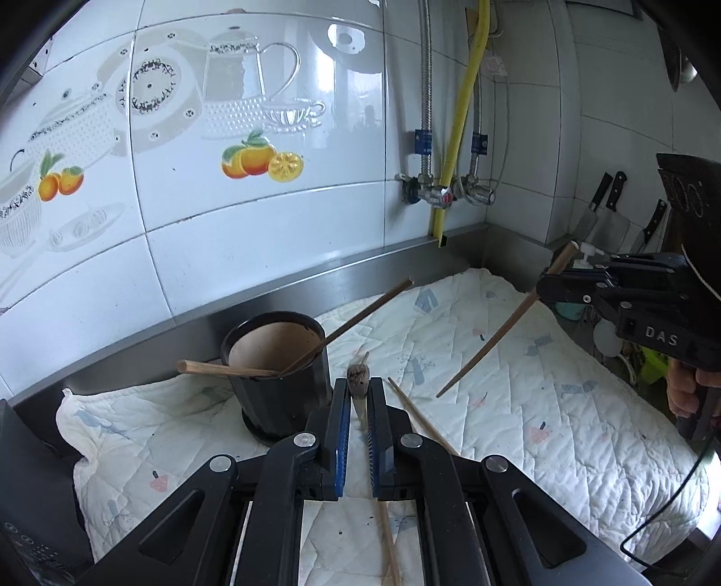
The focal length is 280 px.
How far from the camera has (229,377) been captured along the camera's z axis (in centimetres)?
22.8

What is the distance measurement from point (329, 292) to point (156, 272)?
232 mm

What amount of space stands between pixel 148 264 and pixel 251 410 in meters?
0.20

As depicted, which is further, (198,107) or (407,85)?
(407,85)

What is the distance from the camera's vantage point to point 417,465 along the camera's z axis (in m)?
0.07

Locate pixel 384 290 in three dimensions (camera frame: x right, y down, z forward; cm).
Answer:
(3.8, -3.7, 44.8)

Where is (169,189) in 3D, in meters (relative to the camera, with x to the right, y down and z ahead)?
(-0.201, -0.130, 0.218)

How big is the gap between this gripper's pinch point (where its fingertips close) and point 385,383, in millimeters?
230

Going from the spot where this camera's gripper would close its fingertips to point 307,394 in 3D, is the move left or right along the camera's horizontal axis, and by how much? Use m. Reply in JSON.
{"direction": "left", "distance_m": 0.049}

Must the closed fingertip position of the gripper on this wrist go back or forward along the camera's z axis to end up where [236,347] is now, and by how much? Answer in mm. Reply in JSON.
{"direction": "forward", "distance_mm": 139}

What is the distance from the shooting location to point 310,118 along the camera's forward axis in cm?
27.3

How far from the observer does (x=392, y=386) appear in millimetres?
346

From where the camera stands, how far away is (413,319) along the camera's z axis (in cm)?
44.7

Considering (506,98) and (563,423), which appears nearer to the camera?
(563,423)

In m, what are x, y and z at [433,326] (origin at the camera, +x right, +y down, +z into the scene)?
(0.118, 0.021, 0.443)

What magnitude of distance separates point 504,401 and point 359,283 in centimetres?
26.4

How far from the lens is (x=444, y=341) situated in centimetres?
41.4

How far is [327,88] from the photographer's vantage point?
261 millimetres

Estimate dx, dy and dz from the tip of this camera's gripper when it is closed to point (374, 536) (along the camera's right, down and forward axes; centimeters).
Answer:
(1.2, 16.5, 5.9)

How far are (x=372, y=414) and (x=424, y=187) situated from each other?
384 mm

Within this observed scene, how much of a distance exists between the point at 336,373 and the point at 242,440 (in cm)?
15.3

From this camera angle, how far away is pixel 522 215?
0.52 metres

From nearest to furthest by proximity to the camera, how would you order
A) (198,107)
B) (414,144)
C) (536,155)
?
1. (198,107)
2. (414,144)
3. (536,155)

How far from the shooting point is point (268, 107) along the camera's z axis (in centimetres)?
23.7

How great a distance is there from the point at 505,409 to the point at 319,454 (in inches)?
12.14

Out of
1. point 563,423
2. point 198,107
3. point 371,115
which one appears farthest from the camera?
point 371,115

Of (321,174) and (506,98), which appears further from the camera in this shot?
(506,98)
